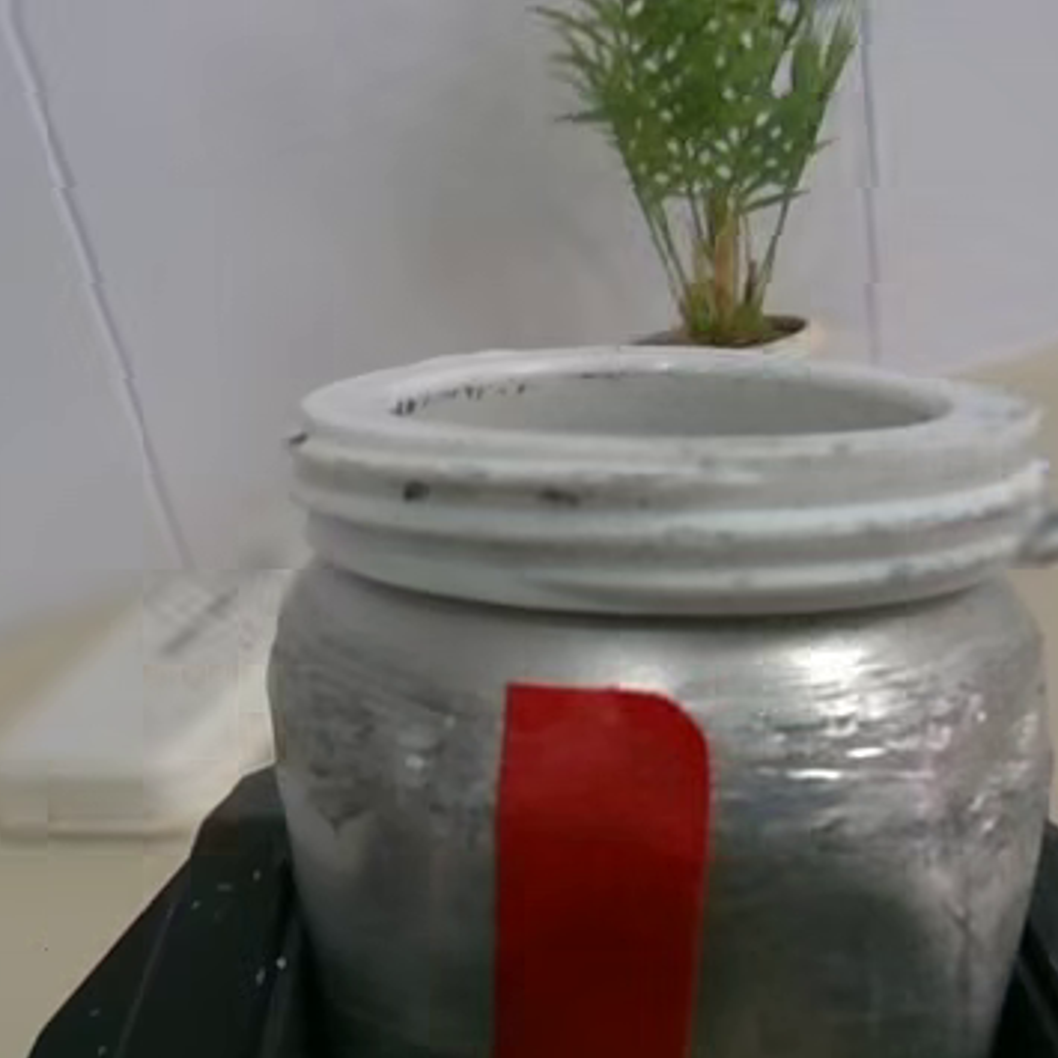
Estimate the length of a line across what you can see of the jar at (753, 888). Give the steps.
True span ≈ 4.1 cm
Endpoints: (296, 888), (1026, 888)
Apparent span = 1026 - 296 = 730 px
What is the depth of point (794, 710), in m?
0.058
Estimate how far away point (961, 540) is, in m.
0.060
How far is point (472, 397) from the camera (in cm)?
8.2
